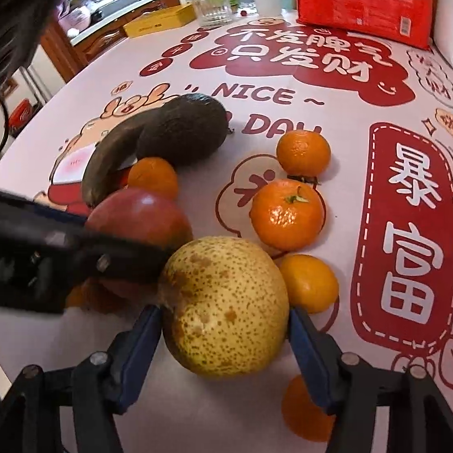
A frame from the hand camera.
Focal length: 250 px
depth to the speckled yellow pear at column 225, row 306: 92 mm
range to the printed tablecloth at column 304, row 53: 269 mm
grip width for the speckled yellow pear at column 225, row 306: 55 mm
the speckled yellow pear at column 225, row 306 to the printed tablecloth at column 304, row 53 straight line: 368 mm
